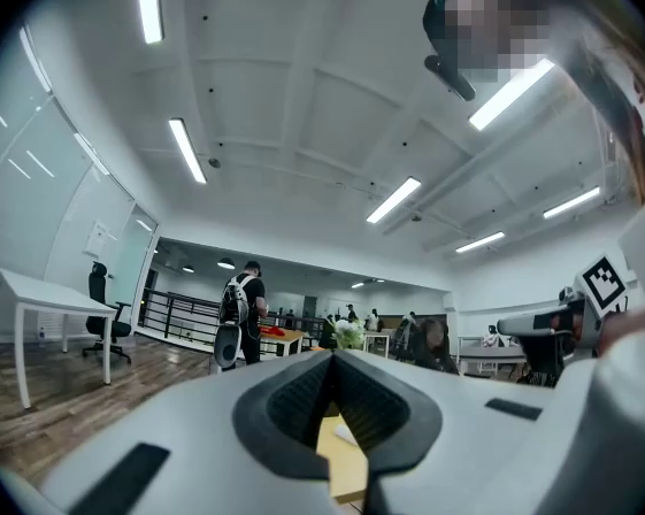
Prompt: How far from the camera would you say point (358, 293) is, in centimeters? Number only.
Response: 531.8

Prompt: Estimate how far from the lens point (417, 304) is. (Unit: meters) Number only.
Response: 5.456

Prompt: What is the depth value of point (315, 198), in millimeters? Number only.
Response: 3854

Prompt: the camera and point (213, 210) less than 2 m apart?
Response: No.

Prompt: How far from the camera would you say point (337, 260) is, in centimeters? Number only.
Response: 385.3

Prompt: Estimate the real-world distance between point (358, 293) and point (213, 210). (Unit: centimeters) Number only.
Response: 454.1

